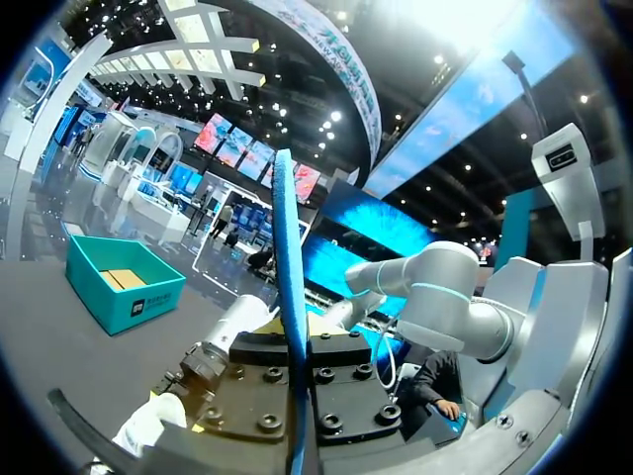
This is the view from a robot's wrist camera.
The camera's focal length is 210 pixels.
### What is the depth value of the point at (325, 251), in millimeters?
Approx. 2329 millimeters.

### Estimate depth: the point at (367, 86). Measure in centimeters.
Approx. 315.3 centimeters.

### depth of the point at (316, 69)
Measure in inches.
Approx. 133.7 inches.

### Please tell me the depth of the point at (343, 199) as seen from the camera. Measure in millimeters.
Approx. 2383 millimeters.

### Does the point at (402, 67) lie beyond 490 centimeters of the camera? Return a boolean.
False

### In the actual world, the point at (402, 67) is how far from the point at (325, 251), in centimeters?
Approx. 372.1 centimeters.

